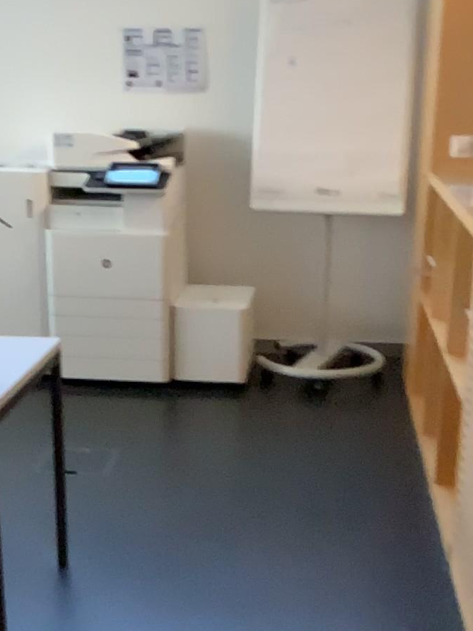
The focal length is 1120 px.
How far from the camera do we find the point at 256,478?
4.26m

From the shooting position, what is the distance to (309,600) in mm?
3272

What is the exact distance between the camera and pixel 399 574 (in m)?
3.47

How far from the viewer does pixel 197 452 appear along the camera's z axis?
455cm

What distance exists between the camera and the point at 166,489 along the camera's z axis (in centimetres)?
413

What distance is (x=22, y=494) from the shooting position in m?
4.09
